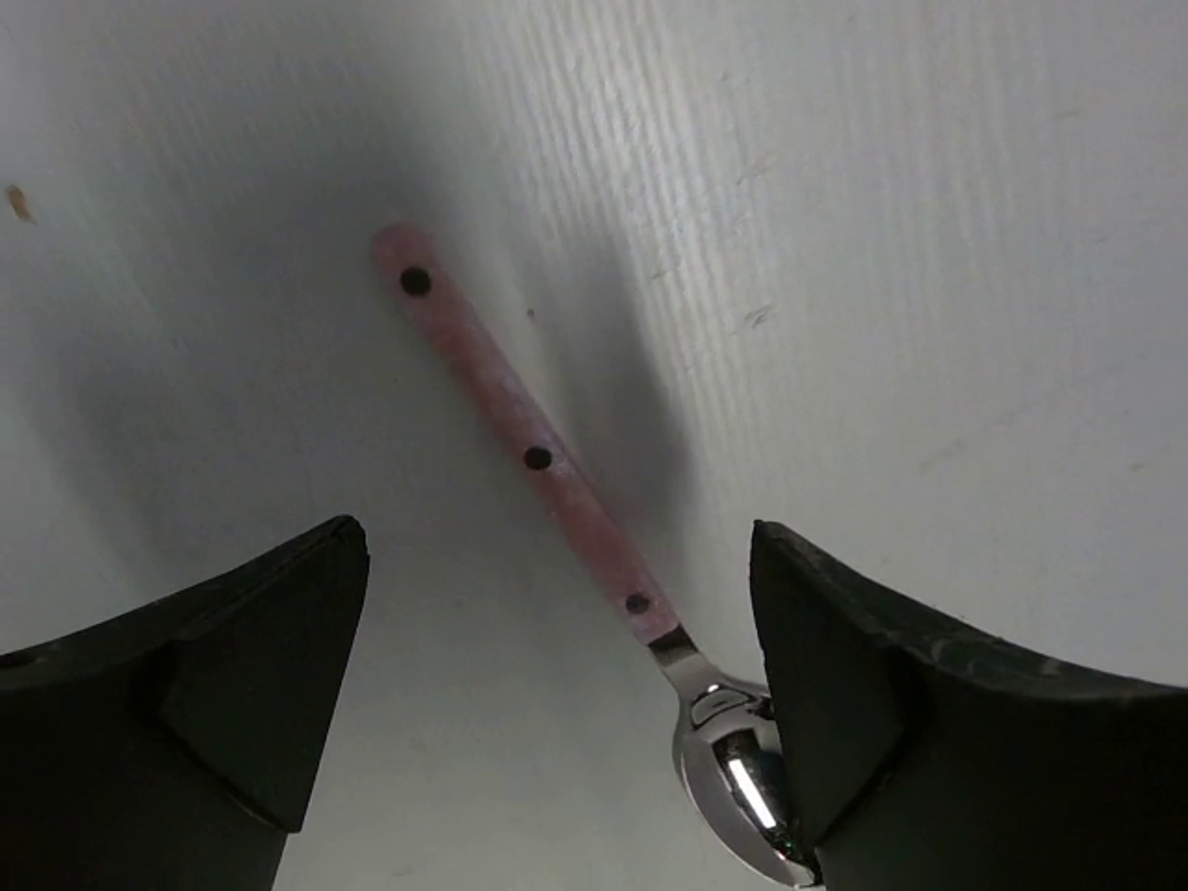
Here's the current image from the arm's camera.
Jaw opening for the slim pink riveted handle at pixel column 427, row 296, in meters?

0.011

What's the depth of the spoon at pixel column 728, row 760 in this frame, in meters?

0.194

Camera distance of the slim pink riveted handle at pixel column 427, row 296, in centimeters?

15.1

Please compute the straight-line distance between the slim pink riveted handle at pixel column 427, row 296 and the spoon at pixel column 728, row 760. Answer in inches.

5.6

